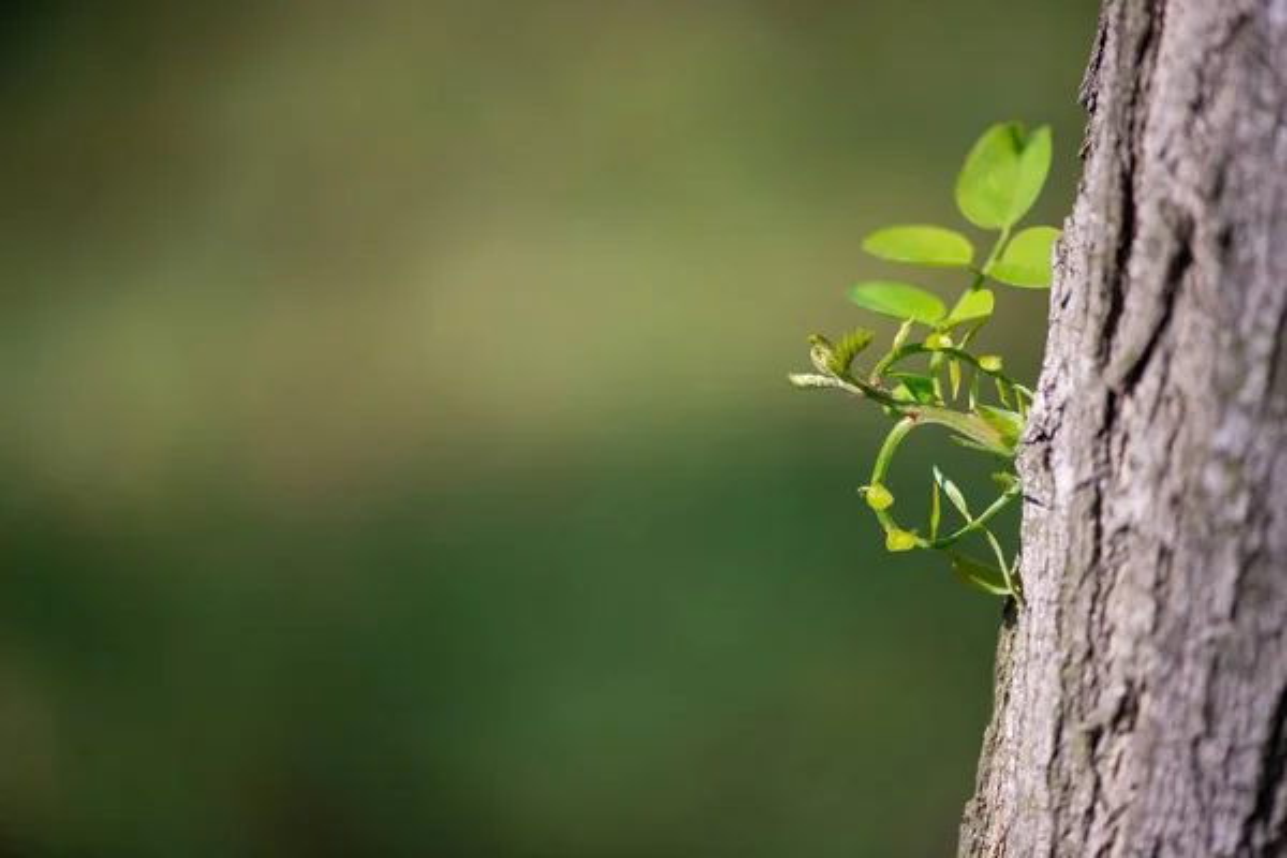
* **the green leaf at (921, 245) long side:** 0.9 inches
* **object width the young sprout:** 1.8 inches
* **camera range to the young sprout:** 14.0 inches
